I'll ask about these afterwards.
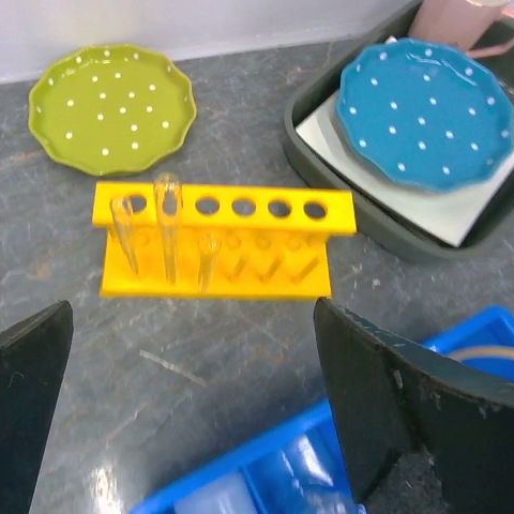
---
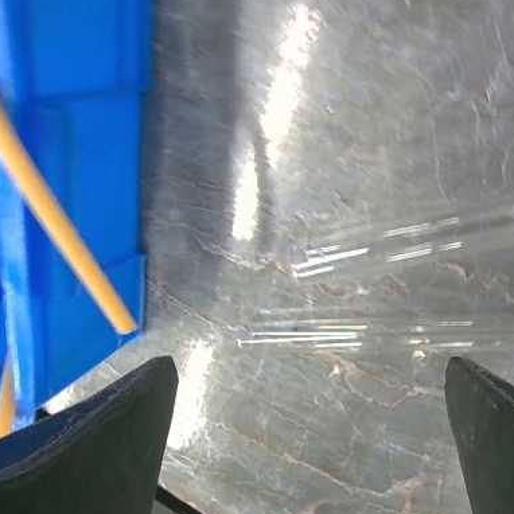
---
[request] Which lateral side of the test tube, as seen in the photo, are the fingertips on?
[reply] Left
